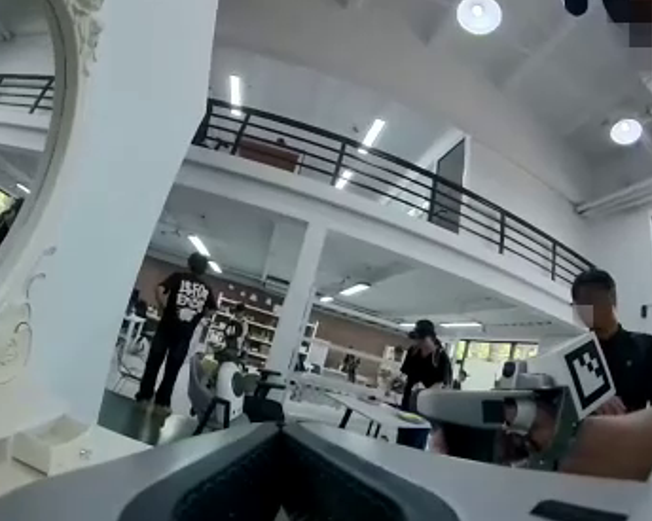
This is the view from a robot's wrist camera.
Please identify which of the surface at 122,197 and the surface at 222,165 is nearest the camera.
The surface at 122,197
Is the surface at 249,402 nearer the camera than the surface at 48,283, or is it the reverse?
The surface at 48,283
Could you work out the distance between the surface at 239,281 and the surface at 249,402, in feet?
Around 12.0 feet
Next, the distance between the surface at 48,283 and the surface at 78,417. [feet]
Around 1.9 feet
How far does the camera sit from the surface at 474,241, in feet?
Around 11.6 feet
From this vantage point, how far off is the surface at 239,281, in feet?
Around 18.1 feet
